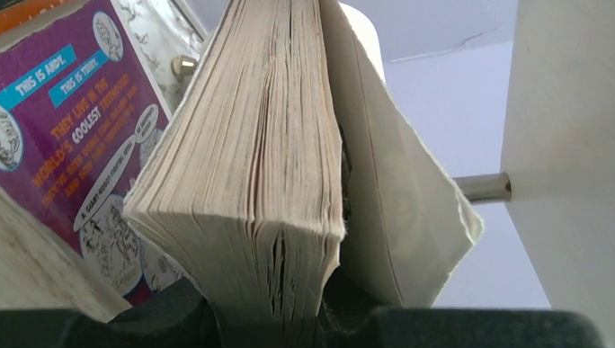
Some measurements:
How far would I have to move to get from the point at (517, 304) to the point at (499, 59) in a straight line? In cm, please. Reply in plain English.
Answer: Going straight from the point at (517, 304) to the point at (499, 59) covers 40.8 centimetres.
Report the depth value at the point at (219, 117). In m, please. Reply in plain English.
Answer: The distance between the lens and the point at (219, 117) is 0.084 metres.
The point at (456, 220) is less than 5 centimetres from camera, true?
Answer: No
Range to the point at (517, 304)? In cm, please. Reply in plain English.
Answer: The point at (517, 304) has a depth from the camera of 57.5 centimetres.
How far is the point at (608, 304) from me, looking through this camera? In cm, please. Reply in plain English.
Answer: The point at (608, 304) appears at a camera distance of 18.9 centimetres.
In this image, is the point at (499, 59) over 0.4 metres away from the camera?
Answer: Yes
